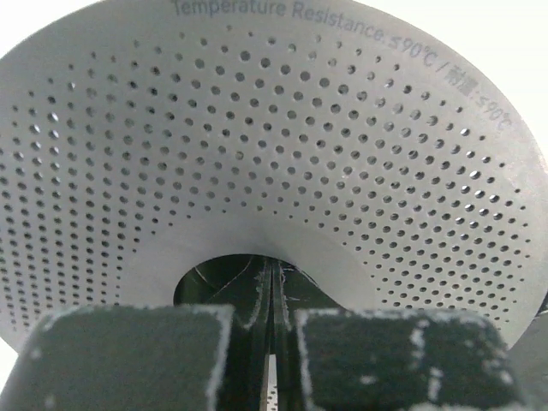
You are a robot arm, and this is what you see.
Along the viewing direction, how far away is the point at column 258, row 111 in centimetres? 10.2 centimeters
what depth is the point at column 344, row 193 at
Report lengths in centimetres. 11.3 centimeters
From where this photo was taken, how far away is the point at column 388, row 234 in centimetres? 11.8 centimeters
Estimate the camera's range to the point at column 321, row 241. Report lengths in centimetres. 12.1 centimeters
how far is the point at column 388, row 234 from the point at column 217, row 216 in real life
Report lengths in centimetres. 6.1 centimeters
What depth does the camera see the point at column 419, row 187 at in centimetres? 11.1 centimeters
